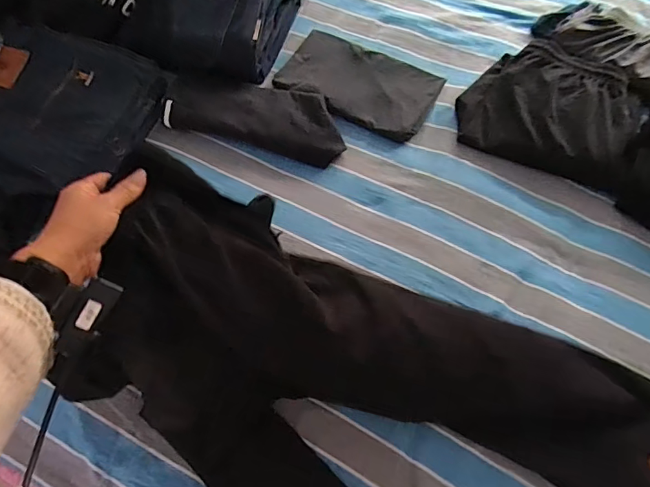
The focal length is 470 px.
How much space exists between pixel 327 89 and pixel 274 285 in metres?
0.478

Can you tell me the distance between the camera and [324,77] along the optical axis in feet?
2.946

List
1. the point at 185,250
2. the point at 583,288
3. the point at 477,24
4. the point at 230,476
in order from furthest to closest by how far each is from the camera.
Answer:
the point at 477,24 → the point at 583,288 → the point at 230,476 → the point at 185,250

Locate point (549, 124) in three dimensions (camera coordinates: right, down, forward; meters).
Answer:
(0.381, -0.201, 0.791)

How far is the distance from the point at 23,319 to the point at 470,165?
701 mm

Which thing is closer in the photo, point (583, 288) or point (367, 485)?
point (367, 485)

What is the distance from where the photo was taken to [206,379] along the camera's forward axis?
0.586m

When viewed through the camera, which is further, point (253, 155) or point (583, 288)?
point (253, 155)

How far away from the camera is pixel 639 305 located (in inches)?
27.71

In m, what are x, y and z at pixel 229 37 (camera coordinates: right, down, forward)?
(-0.182, -0.390, 0.883)

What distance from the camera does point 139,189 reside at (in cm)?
48.8

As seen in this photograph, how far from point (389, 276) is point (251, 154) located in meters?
0.331

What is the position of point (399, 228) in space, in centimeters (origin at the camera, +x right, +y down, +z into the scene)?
(12.4, -2.5, 77.5)

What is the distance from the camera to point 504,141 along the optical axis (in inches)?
31.96

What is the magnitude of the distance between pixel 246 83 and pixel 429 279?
1.653ft

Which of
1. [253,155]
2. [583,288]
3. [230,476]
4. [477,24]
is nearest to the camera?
[230,476]

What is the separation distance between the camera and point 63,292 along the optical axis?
407 millimetres

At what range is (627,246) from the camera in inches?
29.56

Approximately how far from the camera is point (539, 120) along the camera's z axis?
797 mm

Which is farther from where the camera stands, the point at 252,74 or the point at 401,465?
the point at 252,74

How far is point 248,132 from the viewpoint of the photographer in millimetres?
849

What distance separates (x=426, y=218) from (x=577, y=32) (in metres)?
0.506

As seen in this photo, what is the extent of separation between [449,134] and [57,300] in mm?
685
